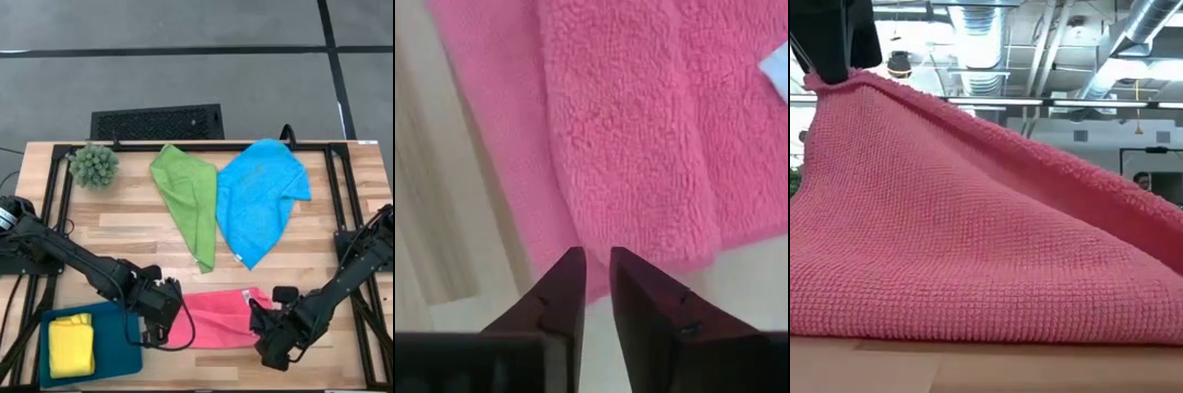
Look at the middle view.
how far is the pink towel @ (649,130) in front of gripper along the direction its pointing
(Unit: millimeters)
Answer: 43 mm
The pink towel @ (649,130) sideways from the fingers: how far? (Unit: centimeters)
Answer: 2 cm to the right
